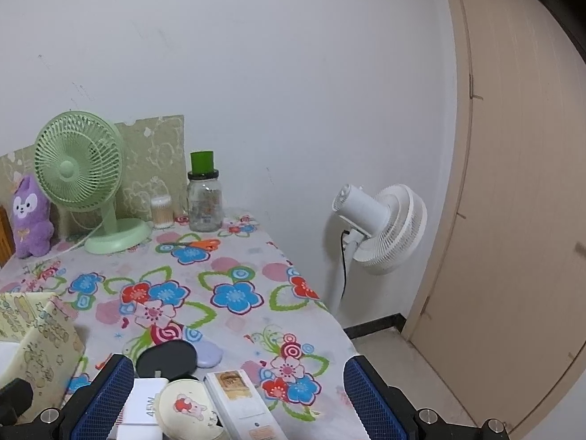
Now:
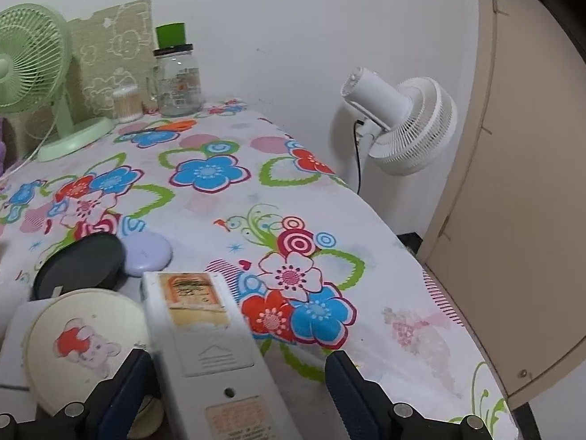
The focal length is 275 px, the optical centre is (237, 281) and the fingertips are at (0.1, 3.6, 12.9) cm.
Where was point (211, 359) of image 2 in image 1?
[247, 411]
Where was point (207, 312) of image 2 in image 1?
[241, 391]
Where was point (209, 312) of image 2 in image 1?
[242, 390]
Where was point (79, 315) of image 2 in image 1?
[183, 392]
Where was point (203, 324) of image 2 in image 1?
[241, 396]
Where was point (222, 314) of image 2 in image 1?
[248, 391]
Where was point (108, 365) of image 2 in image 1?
[202, 415]
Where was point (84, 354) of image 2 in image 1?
[189, 410]
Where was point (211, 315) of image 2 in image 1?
[243, 392]
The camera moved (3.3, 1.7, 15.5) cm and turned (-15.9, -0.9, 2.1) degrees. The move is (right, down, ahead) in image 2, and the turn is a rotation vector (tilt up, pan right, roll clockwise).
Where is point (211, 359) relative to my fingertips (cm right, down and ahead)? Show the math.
Match in image 1: (247, 411)
Lens distortion: too large to triangulate
Depth ≈ 10.8 cm
Right of the camera ≈ -1.1 cm
Down from the camera ≈ 3.2 cm
Offset = (right, down, depth) − fingertips = (-1.1, 3.2, 10.8) − (0.1, 3.6, 12.9) = (-1.2, -0.4, -2.1) cm
Would closing now pinch that exact spot? maybe
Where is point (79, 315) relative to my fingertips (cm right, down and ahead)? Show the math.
Match in image 1: (183, 392)
Lens distortion: too large to triangulate
Depth ≈ 12.1 cm
Right of the camera ≈ -8.0 cm
Down from the camera ≈ 1.7 cm
Offset = (right, down, depth) − fingertips = (-8.0, 1.7, 12.1) − (0.1, 3.6, 12.9) = (-8.1, -1.9, -0.8) cm
Would closing now pinch that exact spot? no
